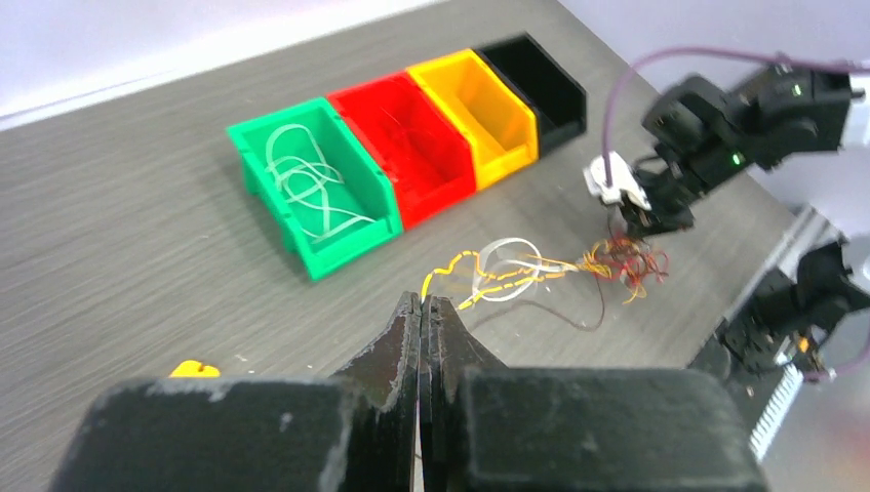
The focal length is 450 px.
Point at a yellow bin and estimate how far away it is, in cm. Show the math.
Pixel: (481, 107)
Edge pixels: (448, 55), (516, 169)
Size in the image = √((516 − 448)² + (169 − 55)²) = 133 px
Physical size ≈ 18.8 cm
Distance from the camera = focal length × physical size / size in the image = 450 × 18.8 / 133 = 63.6 cm
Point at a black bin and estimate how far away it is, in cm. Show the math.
Pixel: (523, 66)
Edge pixels: (509, 38), (571, 138)
Size in the image = √((571 − 509)² + (138 − 38)²) = 118 px
Physical size ≈ 18.2 cm
Distance from the camera = focal length × physical size / size in the image = 450 × 18.2 / 118 = 69.4 cm
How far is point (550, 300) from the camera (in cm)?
56.9
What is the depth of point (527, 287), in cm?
57.0
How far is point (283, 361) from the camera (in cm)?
45.2
